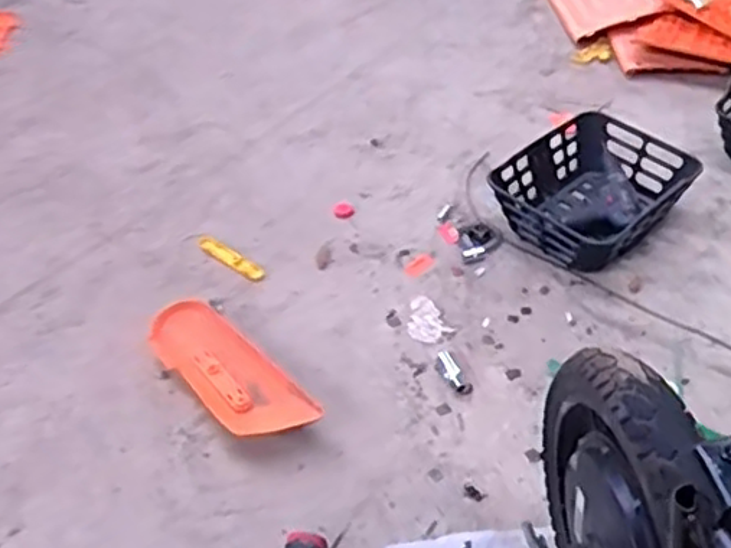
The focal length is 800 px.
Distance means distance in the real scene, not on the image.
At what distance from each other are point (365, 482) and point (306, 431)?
0.118m

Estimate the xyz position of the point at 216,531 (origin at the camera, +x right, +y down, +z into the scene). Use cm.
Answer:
(-19.3, 34.2, 110.0)

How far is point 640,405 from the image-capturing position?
26.45 inches

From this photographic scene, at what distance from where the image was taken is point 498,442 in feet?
3.859

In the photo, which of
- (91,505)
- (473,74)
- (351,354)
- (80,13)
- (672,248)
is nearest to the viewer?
(91,505)

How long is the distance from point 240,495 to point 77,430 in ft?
0.914

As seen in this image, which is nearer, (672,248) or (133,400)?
(133,400)

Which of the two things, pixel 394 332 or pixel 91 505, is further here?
pixel 394 332

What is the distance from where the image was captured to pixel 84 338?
137.1cm

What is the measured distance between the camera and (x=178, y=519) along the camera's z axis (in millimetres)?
1116

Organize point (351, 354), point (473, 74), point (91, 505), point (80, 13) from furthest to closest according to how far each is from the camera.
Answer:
point (80, 13) > point (473, 74) > point (351, 354) > point (91, 505)

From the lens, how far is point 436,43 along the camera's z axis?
204.0 centimetres

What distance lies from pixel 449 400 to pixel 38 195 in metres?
0.884

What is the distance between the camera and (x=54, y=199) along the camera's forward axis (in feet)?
5.165

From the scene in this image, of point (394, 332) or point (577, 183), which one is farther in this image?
point (577, 183)

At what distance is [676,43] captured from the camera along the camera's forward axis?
192.4 centimetres

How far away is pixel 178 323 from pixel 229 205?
0.319 m

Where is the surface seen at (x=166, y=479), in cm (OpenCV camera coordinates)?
(-27.4, 28.7, 116.7)

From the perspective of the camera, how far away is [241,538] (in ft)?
3.576

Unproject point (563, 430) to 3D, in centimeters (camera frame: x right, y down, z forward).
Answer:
(21.4, 16.8, 84.9)

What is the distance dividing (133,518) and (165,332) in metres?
0.312

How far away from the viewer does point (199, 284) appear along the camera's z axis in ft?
4.712

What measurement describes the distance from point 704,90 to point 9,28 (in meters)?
1.700
